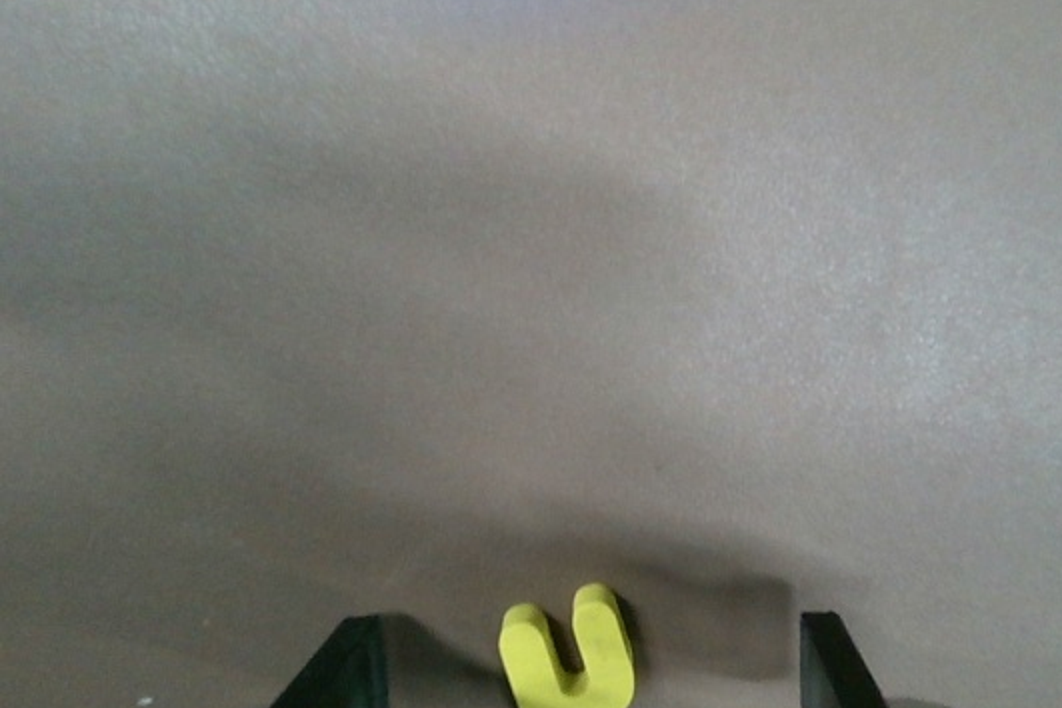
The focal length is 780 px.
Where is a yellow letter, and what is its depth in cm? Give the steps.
Location: (563, 705)
Endpoints: (516, 702), (631, 663)
Size in the image = √((631 - 516)² + (702 - 663)²) = 121 px
Actual size ≈ 2.3 cm
Distance from the camera = focal length × actual size / size in the image = 780 × 2.3 / 121 = 14.8 cm
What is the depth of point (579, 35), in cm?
14.0
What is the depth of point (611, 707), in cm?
14.9
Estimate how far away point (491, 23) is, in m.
0.139
